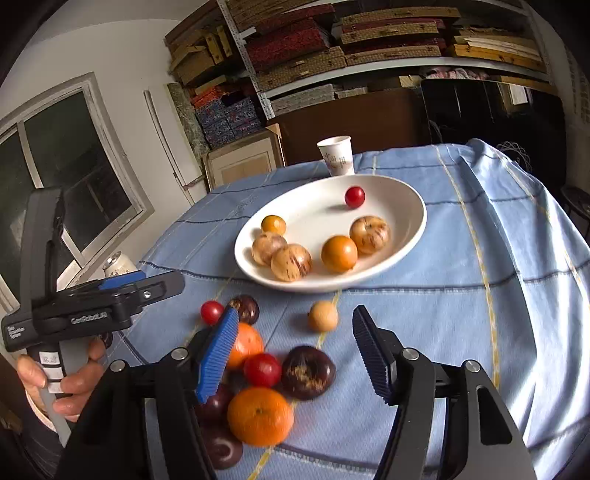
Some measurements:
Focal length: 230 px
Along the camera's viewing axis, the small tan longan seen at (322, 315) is 19 centimetres out.
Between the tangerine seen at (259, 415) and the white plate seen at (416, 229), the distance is 22 centimetres.
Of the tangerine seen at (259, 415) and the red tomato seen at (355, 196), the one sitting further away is the red tomato.
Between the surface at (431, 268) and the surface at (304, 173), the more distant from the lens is the surface at (304, 173).
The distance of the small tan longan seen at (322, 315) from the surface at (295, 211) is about 23 centimetres.
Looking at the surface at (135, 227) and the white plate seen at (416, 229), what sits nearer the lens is the white plate seen at (416, 229).
